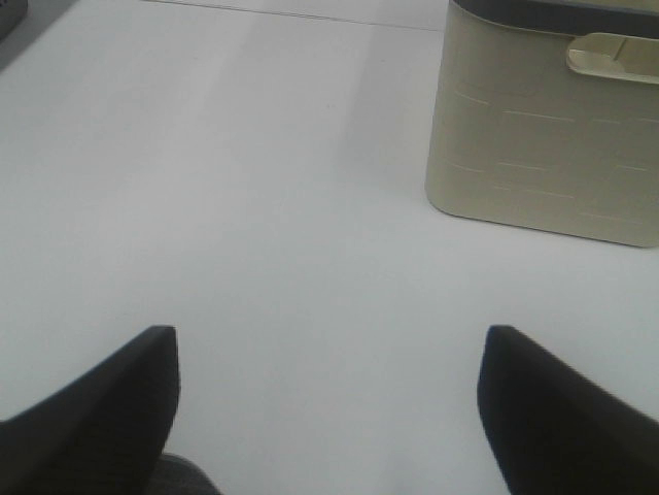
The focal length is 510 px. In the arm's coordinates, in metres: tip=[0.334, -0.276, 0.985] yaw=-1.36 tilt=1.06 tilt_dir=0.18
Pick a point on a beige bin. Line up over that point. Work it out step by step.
Beige bin: pixel (546, 143)
Spot straight below the gripper: below the image
Offset right in the image ≈ 0.168 m
Offset up in the image ≈ 0.232 m
Image right, in the arm's axes = (cos(yaw), sin(yaw)) = (cos(-1.36), sin(-1.36)) = (0.209, -0.978)
Image up, in the arm's axes = (-sin(yaw), cos(yaw)) = (0.978, 0.209)
Move = offset right × image right + offset up × image up = 0.168 × (0.209, -0.978) + 0.232 × (0.978, 0.209) = (0.262, -0.116) m
New position = tip + move = (0.334, -0.276) + (0.262, -0.116) = (0.596, -0.392) m
Length of the move = √(0.262² + (-0.116)²) = 0.287 m
Lined up to begin with (within 0.02 m)? 0.287 ≥ 0.02, so no
